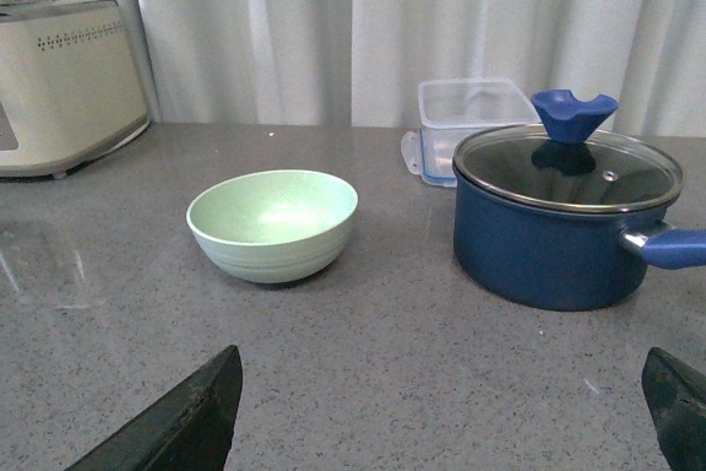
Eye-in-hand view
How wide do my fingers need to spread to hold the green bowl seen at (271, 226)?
12 cm.
